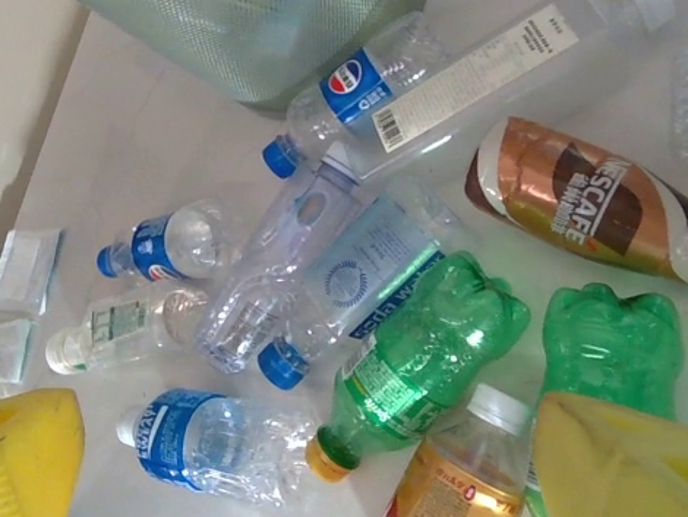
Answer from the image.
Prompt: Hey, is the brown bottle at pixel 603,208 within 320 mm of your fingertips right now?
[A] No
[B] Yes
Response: B

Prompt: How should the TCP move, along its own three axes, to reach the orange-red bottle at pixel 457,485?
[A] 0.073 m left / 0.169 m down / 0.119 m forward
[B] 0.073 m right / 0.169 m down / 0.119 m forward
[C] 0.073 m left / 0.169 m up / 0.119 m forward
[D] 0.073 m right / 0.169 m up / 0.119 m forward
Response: B

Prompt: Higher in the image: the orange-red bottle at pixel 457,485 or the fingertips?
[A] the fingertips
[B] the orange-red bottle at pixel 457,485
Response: A

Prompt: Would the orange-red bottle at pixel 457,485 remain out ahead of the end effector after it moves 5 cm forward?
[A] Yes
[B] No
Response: A

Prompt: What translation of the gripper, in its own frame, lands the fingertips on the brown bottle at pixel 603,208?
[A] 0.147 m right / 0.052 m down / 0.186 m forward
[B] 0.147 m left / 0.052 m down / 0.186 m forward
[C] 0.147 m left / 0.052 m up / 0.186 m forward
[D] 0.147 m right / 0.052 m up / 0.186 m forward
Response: A

